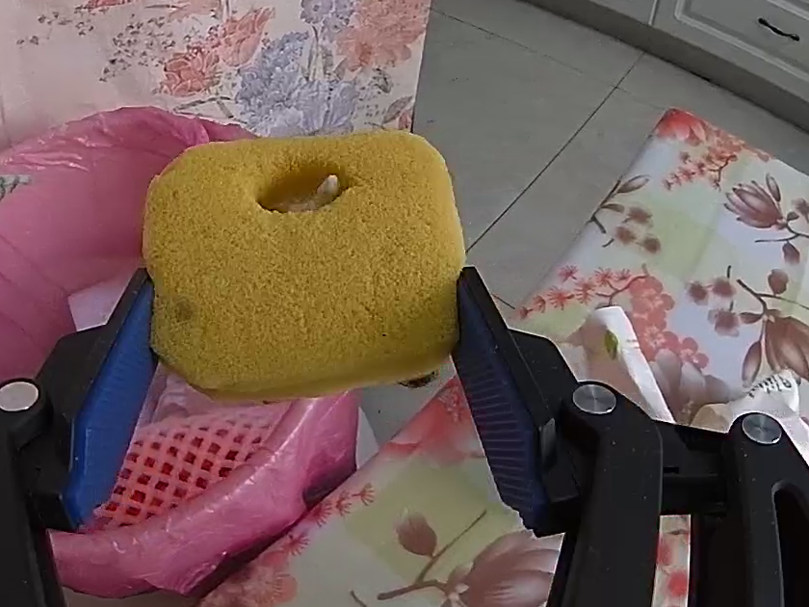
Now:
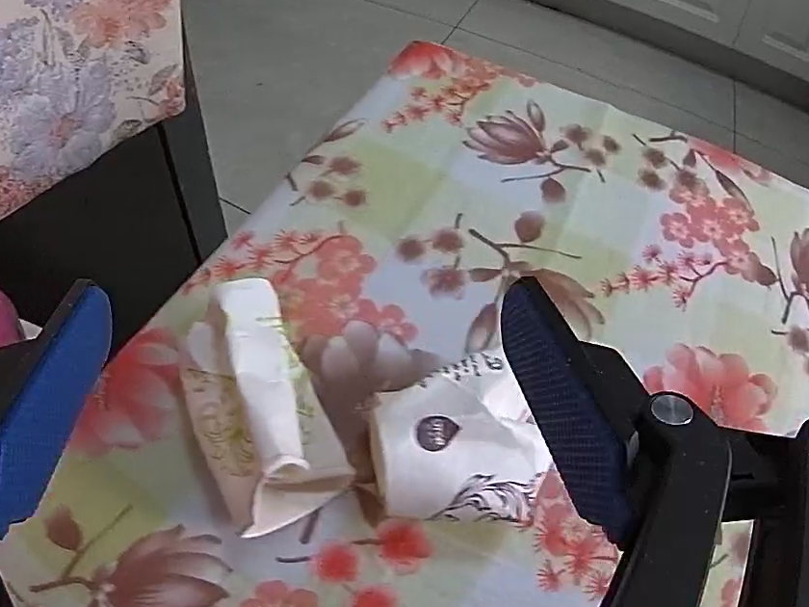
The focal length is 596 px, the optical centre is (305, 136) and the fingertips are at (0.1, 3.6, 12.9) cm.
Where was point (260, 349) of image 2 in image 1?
[638, 365]
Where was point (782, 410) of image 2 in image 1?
out of view
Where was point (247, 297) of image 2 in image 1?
[617, 322]
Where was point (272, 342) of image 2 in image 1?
[640, 360]
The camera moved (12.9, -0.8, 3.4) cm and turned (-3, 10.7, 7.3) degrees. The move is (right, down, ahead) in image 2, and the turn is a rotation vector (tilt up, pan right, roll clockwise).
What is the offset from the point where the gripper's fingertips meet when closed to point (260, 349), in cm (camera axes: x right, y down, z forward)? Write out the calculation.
Match in image 1: (638, 365)
Lens distortion: too large to triangulate
Estimated depth ~ 20.7 cm
Right of the camera ~ -1.6 cm
Down from the camera ~ 7.7 cm
Offset = (right, down, depth) - fingertips = (-1.6, 7.7, 20.7) - (0.1, 3.6, 12.9) = (-1.7, 4.1, 7.8) cm
Would closing now pinch that exact spot? no
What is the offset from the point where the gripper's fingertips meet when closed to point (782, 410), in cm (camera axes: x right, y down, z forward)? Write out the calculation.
Match in image 1: out of view, so can't triangulate
Estimated depth ~ 19.7 cm
Right of the camera ~ 23.4 cm
Down from the camera ~ 13.4 cm
Offset = (right, down, depth) - fingertips = (23.4, 13.4, 19.7) - (0.1, 3.6, 12.9) = (23.3, 9.8, 6.8) cm
Would closing now pinch that exact spot? no
